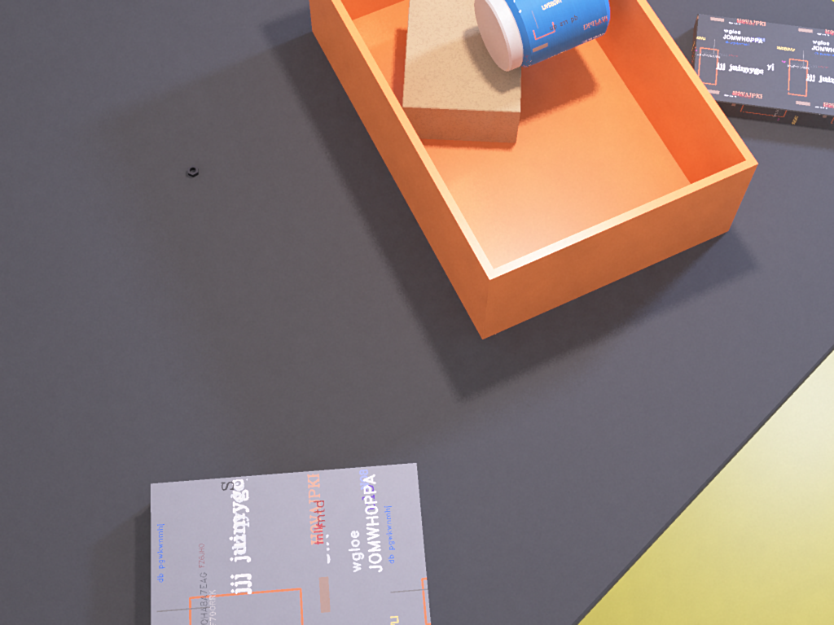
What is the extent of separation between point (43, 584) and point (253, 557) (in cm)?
18.0

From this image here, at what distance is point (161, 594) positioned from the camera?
1105 mm

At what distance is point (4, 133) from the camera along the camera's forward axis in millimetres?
1328

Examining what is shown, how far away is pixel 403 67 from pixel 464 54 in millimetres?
83

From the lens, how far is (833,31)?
136.0cm

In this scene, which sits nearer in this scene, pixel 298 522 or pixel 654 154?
pixel 298 522

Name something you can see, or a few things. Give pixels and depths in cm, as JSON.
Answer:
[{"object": "box", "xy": [456, 77], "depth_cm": 129.1}]

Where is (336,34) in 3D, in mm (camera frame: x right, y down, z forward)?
(-76, -262, 1287)

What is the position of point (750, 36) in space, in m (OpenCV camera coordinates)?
(0.331, -0.274, 1.356)

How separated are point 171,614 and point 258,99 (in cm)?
51.8

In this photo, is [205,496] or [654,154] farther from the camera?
[654,154]

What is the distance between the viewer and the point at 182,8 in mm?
1394

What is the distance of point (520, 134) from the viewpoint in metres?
1.328

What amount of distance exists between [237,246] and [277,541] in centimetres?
29.7

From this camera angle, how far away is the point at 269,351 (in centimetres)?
123.0

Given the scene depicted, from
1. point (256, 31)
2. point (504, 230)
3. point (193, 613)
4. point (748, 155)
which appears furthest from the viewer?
point (256, 31)

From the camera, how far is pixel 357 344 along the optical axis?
1.234m

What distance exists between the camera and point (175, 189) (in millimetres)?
1302
